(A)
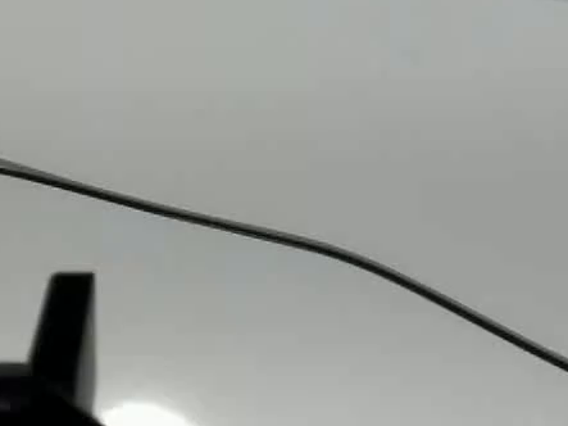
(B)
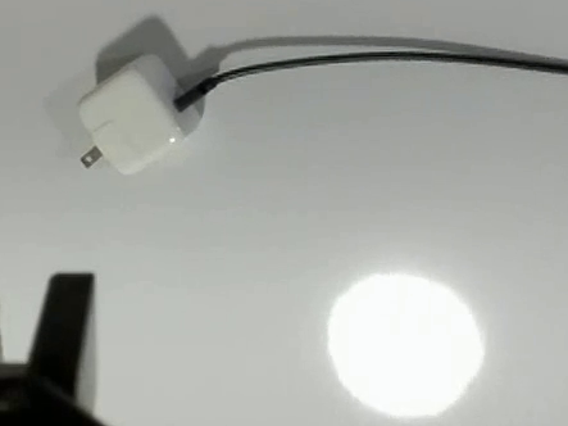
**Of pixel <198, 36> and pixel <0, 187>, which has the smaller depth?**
Pixel <198, 36>

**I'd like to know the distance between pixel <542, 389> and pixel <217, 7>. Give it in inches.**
About 9.7 inches

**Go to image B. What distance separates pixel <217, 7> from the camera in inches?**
About 17.5 inches

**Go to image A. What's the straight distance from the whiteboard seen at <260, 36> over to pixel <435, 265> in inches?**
About 5.9 inches

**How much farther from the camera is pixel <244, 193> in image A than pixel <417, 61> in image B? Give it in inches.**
3.2 inches

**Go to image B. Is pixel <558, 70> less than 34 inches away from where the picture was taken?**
Yep

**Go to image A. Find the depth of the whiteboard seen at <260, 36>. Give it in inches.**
About 19.2 inches

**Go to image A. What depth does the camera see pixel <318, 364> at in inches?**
About 20.8 inches

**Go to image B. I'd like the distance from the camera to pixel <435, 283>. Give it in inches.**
About 18.6 inches

